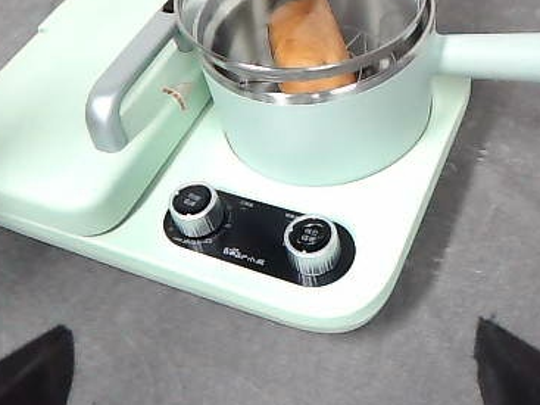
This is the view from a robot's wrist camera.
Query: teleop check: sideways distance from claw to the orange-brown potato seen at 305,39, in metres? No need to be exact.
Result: right 0.02 m
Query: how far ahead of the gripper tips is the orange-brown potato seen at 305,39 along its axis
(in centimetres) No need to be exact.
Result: roughly 32 cm
